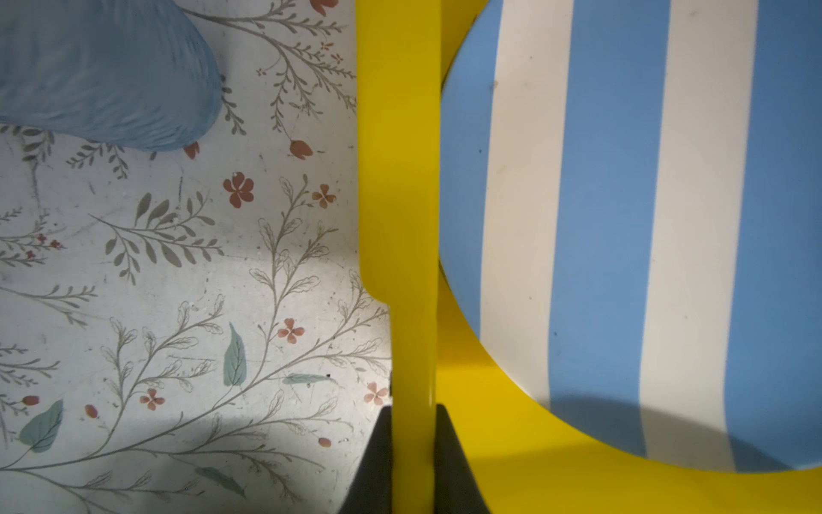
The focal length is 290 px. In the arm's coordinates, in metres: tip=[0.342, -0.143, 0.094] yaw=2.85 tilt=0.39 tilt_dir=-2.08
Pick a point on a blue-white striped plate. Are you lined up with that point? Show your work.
Blue-white striped plate: at (632, 200)
Spot straight below the gripper: (409, 424)
Gap right in the image ≈ 0.097 m
Gap up in the image ≈ 0.071 m
Image right, in the arm's axes = (cos(yaw), sin(yaw)) = (cos(2.85), sin(2.85)) = (-0.958, 0.287)
Image up, in the arm's axes = (-sin(yaw), cos(yaw)) = (-0.287, -0.958)
Move = gap right * image right + gap up * image up = 0.097 * (-0.958, 0.287) + 0.071 * (-0.287, -0.958) = (-0.113, -0.040) m
Goal = tip + move = (0.342, -0.143) + (-0.113, -0.040) = (0.229, -0.183) m
Length of the move = sqrt((-0.113)^2 + (-0.040)^2) = 0.120 m
Lined up (within 0.02 m)? 0.120 >= 0.02, so no
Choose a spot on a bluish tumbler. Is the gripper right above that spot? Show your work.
Bluish tumbler: at (109, 73)
Spot straight below the gripper: (409, 424)
Gap right in the image ≈ -0.096 m
Gap up in the image ≈ 0.108 m
Image right, in the arm's axes = (cos(yaw), sin(yaw)) = (cos(2.85), sin(2.85)) = (-0.958, 0.287)
Image up, in the arm's axes = (-sin(yaw), cos(yaw)) = (-0.287, -0.958)
Move = gap right * image right + gap up * image up = -0.096 * (-0.958, 0.287) + 0.108 * (-0.287, -0.958) = (0.061, -0.131) m
Goal = tip + move = (0.342, -0.143) + (0.061, -0.131) = (0.403, -0.274) m
Length of the move = sqrt(0.061^2 + (-0.131)^2) = 0.145 m
Lined up (within 0.02 m)? 0.145 >= 0.02, so no
